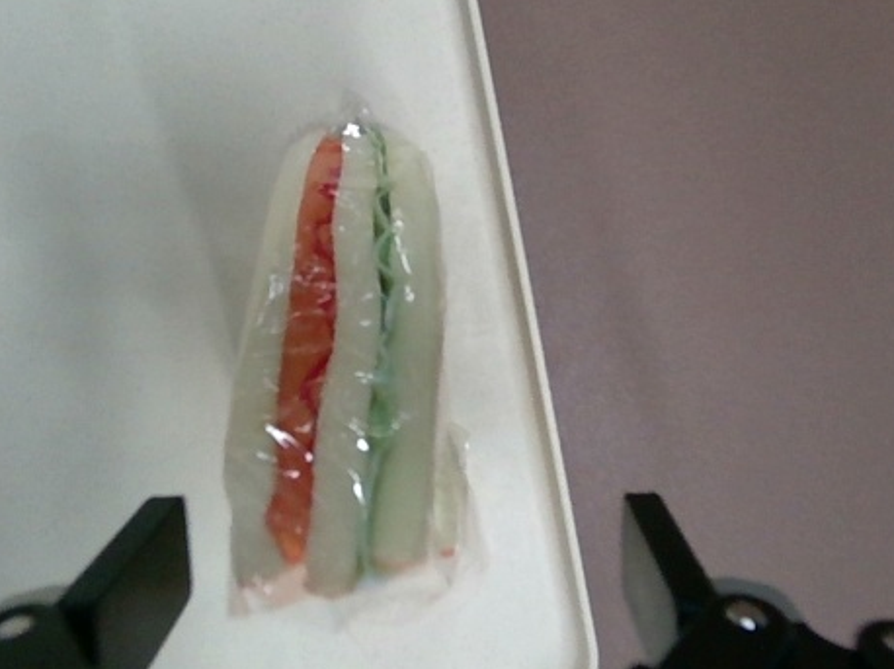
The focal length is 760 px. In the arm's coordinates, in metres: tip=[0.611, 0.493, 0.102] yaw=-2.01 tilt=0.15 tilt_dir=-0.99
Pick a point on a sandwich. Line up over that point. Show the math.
Sandwich: at (344, 383)
Going straight down, the gripper lands at: (410, 457)
Error right in the picture ≈ -0.016 m
Error up in the picture ≈ 0.019 m
Picture right, in the arm's axes = (cos(yaw), sin(yaw)) = (cos(-2.01), sin(-2.01)) = (-0.425, -0.905)
Picture up, in the arm's axes = (-sin(yaw), cos(yaw)) = (0.905, -0.425)
Move = error right * picture right + error up * picture up = -0.016 * (-0.425, -0.905) + 0.019 * (0.905, -0.425) = (0.024, 0.006) m
Target = tip + move = (0.611, 0.493) + (0.024, 0.006) = (0.635, 0.499) m
Distance to move = sqrt(0.024^2 + 0.006^2) = 0.025 m
Already lined up (within 0.02 m)? 0.025 >= 0.02, so no
